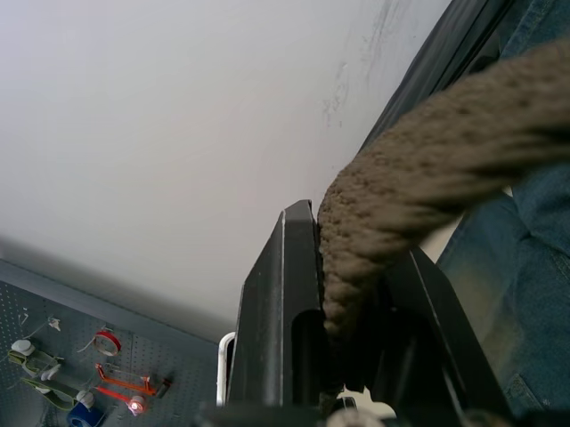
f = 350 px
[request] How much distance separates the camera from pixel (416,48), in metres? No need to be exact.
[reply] 0.61 m
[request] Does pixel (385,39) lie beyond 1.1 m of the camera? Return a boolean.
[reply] false
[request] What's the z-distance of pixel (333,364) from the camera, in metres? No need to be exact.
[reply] 0.06 m
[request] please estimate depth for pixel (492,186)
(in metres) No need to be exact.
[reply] 0.07 m
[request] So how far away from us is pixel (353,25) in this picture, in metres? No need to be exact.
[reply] 0.61 m
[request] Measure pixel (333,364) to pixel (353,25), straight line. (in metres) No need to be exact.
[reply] 0.66 m
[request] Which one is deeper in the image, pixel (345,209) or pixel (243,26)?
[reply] pixel (243,26)
